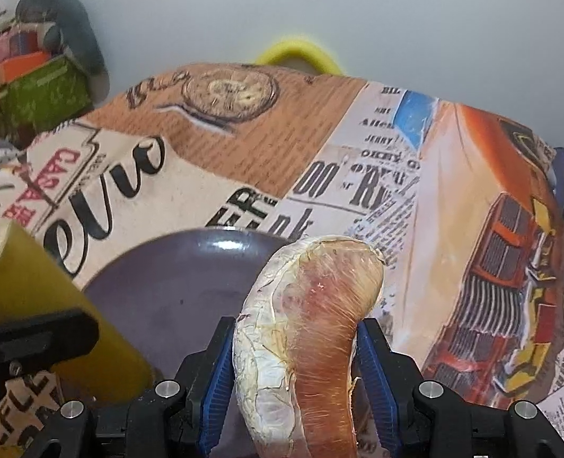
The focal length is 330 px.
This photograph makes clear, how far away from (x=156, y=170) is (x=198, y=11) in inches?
41.69

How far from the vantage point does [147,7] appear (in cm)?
102.0

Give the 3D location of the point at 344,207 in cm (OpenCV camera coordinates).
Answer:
(5.4, -1.9, 28.4)

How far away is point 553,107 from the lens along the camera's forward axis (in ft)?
2.88

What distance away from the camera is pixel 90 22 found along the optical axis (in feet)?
3.52

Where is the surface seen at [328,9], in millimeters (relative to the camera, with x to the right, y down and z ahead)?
(151, -756, 934)

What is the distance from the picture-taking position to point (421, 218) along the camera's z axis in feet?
0.87

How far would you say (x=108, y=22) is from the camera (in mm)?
1070

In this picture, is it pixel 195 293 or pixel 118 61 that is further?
pixel 118 61

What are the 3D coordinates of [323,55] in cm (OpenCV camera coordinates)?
(14.1, -61.8, 104.1)

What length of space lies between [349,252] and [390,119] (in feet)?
1.02

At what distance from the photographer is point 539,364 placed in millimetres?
161

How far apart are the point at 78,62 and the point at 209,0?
639 millimetres

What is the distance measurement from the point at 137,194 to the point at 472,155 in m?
0.35

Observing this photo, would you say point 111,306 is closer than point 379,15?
Yes

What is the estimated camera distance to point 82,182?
0.31 m

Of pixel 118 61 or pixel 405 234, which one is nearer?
pixel 405 234

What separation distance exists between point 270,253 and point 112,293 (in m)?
0.12

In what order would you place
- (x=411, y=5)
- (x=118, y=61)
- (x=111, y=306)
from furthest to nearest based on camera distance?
(x=118, y=61) > (x=411, y=5) > (x=111, y=306)

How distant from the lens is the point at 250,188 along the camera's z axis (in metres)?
0.31

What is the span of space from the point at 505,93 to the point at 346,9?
0.65 metres

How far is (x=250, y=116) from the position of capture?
39.1 centimetres

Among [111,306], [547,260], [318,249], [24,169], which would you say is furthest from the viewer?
[24,169]
